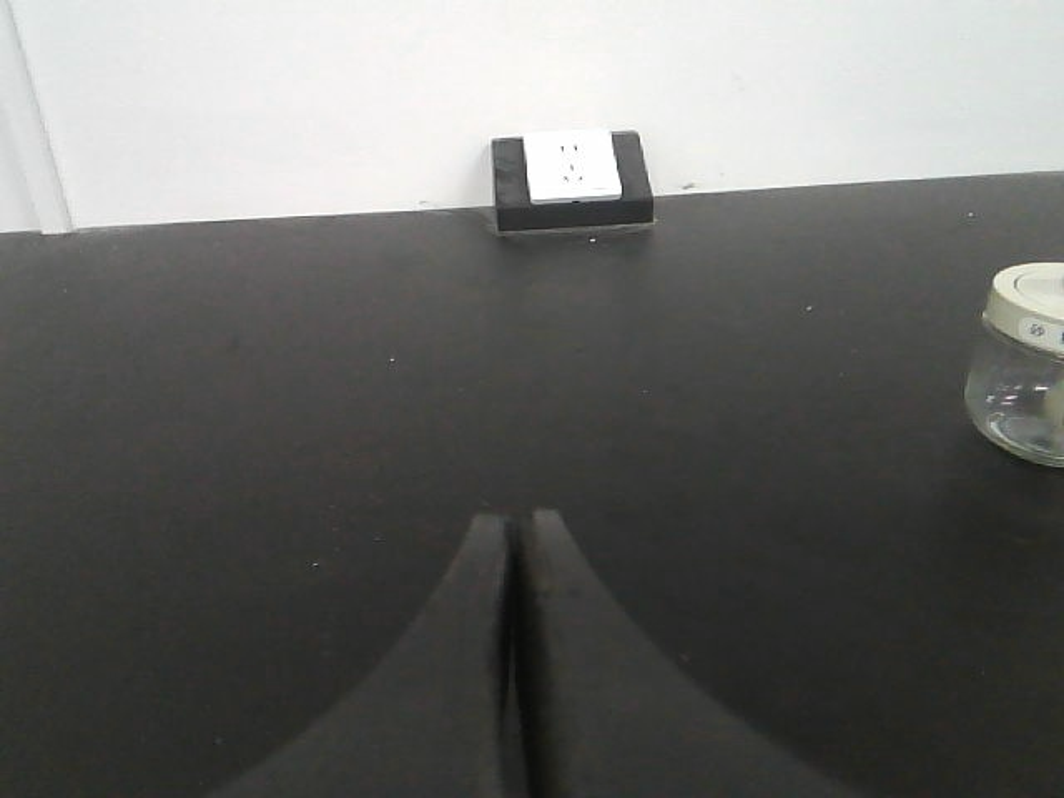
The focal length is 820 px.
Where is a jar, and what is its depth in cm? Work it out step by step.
Location: (1019, 366)
Edges: (1014, 266), (1014, 454)
Size in pixels = 454 - 266 = 188 px
Real size: about 9.1 cm
Depth = focal length * real size / size in pixels = 820 * 9.1 / 188 = 39.7 cm
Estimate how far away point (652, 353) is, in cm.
52.1
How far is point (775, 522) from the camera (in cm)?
36.8
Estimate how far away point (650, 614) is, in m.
0.321
